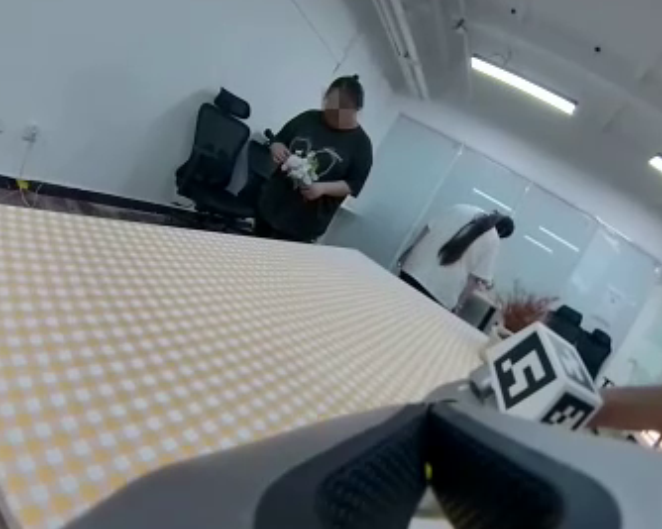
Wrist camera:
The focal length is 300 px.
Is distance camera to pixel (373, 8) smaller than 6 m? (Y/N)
Y
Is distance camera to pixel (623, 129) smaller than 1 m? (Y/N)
N
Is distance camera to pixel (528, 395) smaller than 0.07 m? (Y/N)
N
